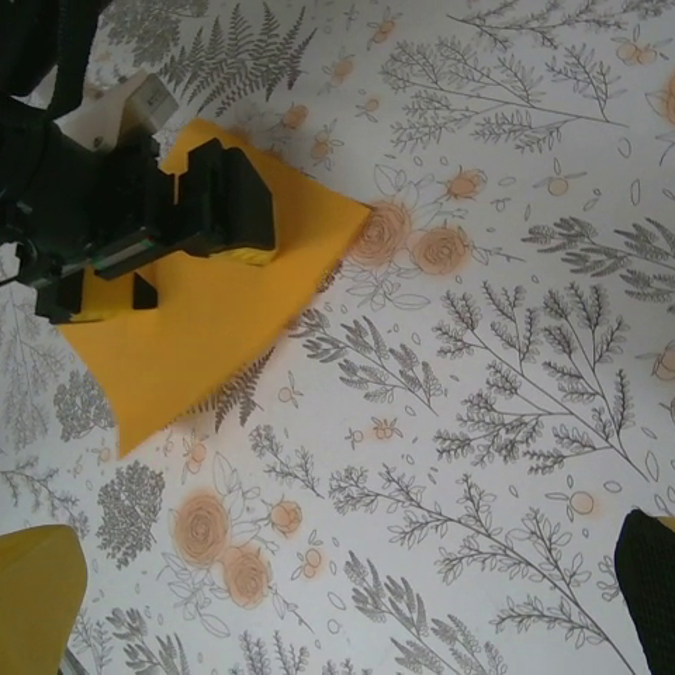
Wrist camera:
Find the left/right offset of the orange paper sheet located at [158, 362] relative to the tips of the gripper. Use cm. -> 12.3cm to the left
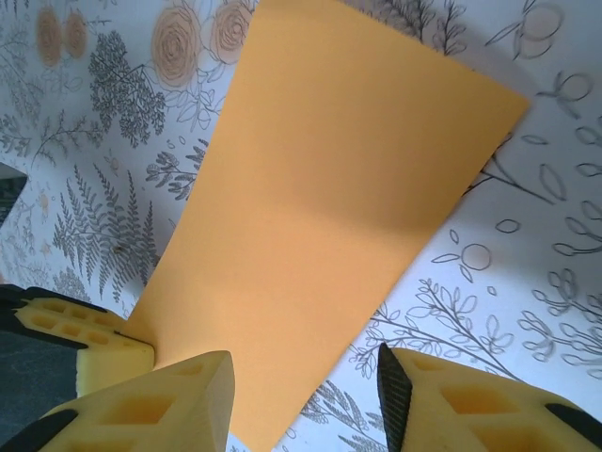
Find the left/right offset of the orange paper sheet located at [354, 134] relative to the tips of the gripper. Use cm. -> 1.7cm to the right
